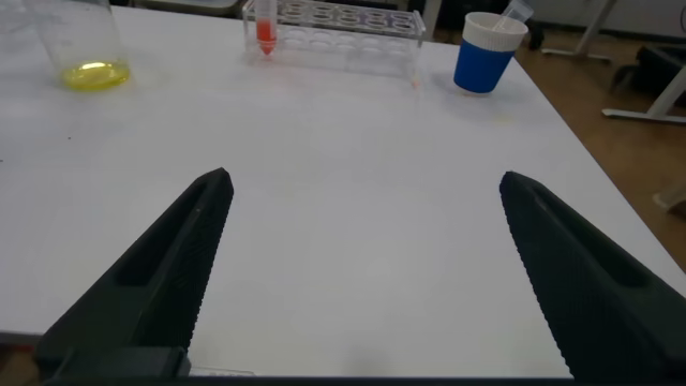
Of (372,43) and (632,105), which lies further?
(632,105)

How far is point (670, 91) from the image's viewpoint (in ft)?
6.280

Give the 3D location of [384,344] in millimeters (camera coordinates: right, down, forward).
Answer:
(29, 98, 229)

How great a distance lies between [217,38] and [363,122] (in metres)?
0.311

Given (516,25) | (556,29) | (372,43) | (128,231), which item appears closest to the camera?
(128,231)

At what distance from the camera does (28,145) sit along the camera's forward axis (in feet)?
1.085

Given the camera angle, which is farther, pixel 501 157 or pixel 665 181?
pixel 665 181

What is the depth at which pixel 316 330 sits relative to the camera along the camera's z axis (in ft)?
0.760

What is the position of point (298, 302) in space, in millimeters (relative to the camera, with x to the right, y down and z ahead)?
(-29, 74, 244)

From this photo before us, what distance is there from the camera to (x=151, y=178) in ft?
1.035

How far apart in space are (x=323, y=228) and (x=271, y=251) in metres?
0.047

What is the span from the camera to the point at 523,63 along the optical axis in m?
2.514

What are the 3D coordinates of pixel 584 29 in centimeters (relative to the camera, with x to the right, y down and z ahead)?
(229.1, -156.8, 322.5)

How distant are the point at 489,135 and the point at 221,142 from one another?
31.1 centimetres

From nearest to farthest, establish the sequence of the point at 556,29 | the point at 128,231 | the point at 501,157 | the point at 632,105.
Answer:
the point at 128,231 < the point at 501,157 < the point at 632,105 < the point at 556,29

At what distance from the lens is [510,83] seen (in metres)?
0.530

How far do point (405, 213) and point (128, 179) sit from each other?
0.252 meters

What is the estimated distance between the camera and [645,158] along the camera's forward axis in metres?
1.766

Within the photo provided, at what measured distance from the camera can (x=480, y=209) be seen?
1.077 ft

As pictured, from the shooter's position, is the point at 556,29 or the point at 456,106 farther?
the point at 556,29

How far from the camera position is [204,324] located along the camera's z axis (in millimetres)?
227

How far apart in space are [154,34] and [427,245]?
52.8 centimetres

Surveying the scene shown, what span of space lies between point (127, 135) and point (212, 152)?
0.307ft
